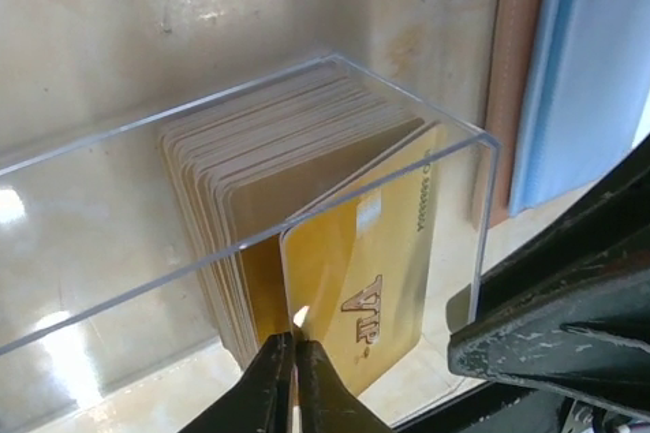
Prompt: Straight-line distance, gripper fingertips to the yellow credit card at [357, 252]?
Options: 14 mm | 31 mm
Response: 31 mm

